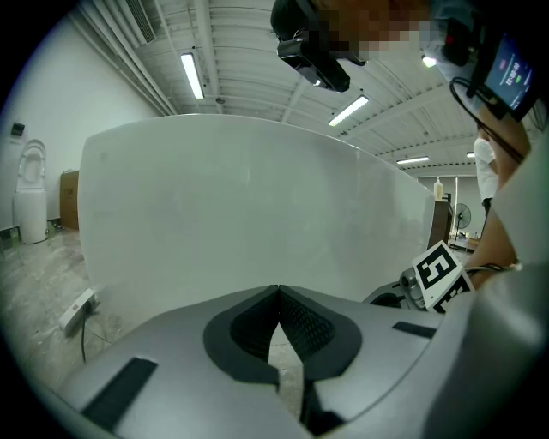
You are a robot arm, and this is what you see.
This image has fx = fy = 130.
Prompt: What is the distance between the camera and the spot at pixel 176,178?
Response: Approximately 46.6 centimetres

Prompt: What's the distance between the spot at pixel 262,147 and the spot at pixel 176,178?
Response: Approximately 40.1 centimetres

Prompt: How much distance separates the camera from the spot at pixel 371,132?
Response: Approximately 282.2 centimetres

